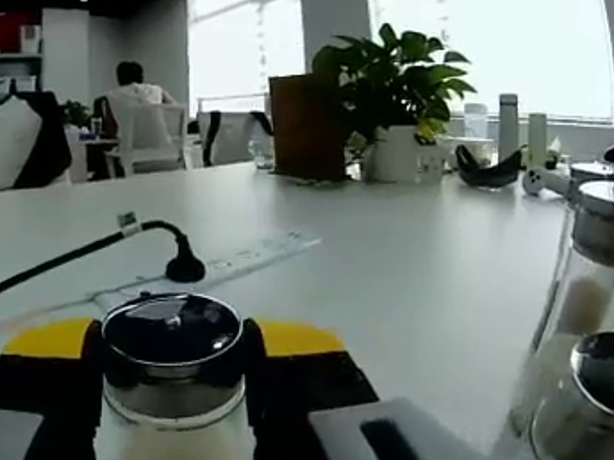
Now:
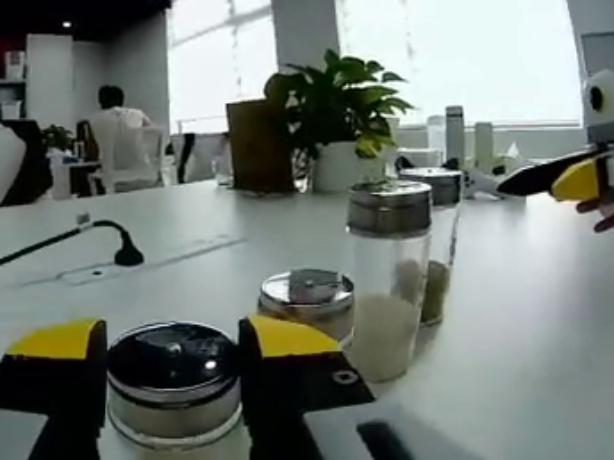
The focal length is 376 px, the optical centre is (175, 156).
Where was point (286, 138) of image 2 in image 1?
[340, 118]
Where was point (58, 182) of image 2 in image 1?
[75, 160]
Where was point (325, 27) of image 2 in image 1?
[356, 7]
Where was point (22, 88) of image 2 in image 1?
[37, 62]
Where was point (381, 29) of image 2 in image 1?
[415, 11]
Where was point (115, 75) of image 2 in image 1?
[133, 51]
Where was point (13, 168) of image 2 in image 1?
[27, 145]
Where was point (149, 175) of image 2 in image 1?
[170, 155]
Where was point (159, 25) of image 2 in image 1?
[180, 1]
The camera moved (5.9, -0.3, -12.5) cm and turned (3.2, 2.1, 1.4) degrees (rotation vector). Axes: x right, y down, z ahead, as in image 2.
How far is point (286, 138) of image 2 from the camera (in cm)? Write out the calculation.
In image 1: (340, 118)
Lens distortion: too large to triangulate
Depth by eye ≈ 94.1 cm
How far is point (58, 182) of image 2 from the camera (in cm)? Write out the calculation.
In image 1: (75, 160)
Lens distortion: small
With the camera's turn undone = (75, 160) rotated by (-3.2, -2.1, -1.4) degrees = (60, 184)
Parallax in x = 60 − 58 = 2 px, too small to triangulate
Depth by eye ≈ 277.0 cm
